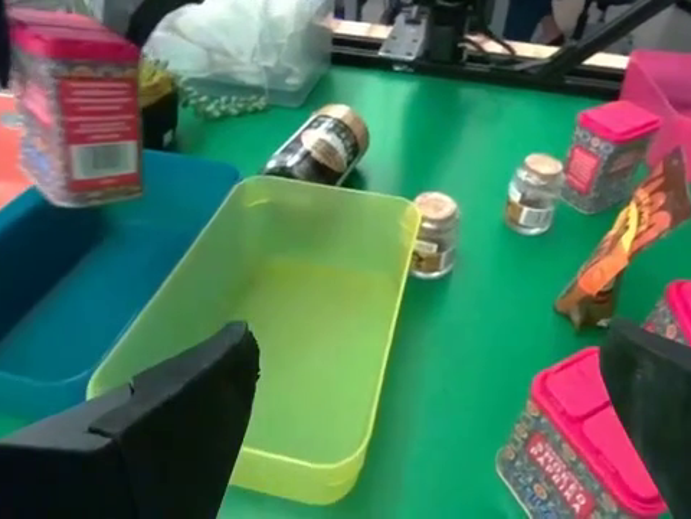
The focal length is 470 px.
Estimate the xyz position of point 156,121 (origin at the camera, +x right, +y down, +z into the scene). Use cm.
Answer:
(-17.0, -12.5, 43.8)

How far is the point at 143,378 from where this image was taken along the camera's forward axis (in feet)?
0.257

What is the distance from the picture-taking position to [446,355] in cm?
30.0

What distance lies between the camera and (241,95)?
1.782 ft

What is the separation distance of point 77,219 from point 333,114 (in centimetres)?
21.7

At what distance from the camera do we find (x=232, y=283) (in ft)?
1.065

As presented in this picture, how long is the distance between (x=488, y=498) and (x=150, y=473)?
218 millimetres

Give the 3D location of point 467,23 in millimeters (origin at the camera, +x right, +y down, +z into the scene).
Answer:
(158, -305, 592)

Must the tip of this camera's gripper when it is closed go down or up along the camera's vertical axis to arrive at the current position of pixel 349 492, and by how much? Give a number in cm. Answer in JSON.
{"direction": "down", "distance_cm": 10.0}

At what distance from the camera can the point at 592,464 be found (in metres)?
0.169

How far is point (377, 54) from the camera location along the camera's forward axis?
637 millimetres

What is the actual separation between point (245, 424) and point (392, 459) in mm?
178

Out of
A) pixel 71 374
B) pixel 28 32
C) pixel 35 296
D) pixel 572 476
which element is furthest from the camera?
pixel 35 296

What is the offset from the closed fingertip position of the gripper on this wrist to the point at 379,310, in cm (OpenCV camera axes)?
(0.4, 1.5, 21.7)

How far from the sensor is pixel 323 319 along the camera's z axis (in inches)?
12.64

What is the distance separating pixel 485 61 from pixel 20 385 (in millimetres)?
629

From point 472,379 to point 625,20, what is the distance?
50.3 cm

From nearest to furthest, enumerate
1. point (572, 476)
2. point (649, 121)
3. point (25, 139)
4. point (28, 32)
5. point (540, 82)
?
point (572, 476), point (28, 32), point (25, 139), point (649, 121), point (540, 82)

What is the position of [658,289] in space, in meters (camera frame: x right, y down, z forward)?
(0.244, 0.023, 0.342)

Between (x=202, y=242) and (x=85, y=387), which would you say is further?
(x=202, y=242)

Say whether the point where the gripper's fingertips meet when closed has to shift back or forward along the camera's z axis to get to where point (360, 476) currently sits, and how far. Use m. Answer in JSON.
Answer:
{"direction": "forward", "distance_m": 0.138}

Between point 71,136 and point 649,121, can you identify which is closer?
point 71,136

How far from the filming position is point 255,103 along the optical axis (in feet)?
1.768

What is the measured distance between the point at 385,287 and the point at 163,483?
27.7cm

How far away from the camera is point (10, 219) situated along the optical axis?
30.6cm

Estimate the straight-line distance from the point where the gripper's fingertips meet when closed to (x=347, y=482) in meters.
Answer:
0.128

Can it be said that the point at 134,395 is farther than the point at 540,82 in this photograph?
No
